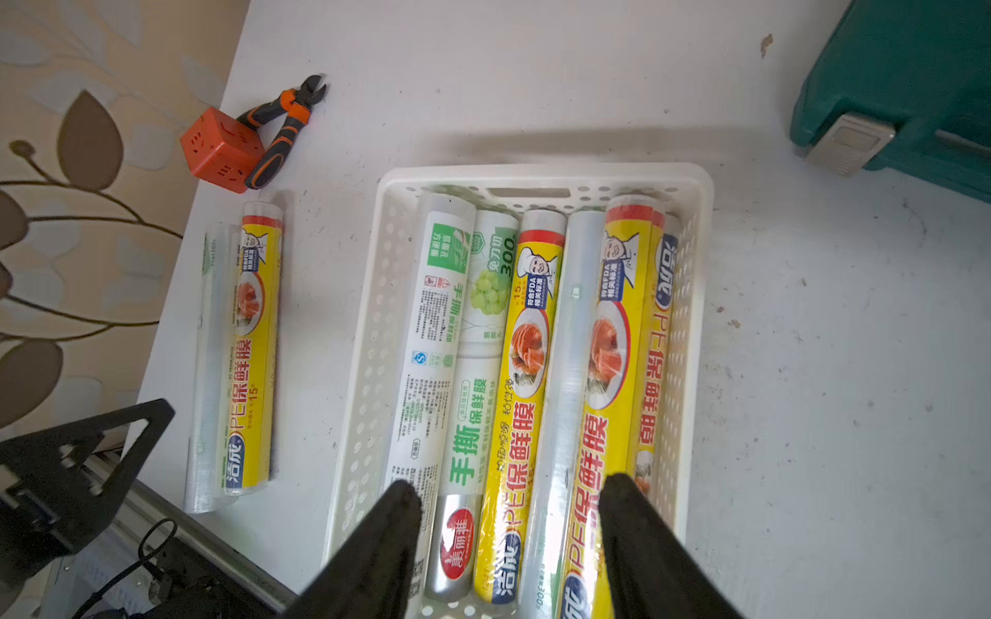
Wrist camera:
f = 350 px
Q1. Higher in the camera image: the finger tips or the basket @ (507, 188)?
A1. the basket @ (507, 188)

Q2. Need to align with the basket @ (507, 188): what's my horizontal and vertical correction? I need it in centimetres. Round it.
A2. right: 0 / up: 4

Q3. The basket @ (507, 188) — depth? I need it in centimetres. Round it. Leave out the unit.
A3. 27

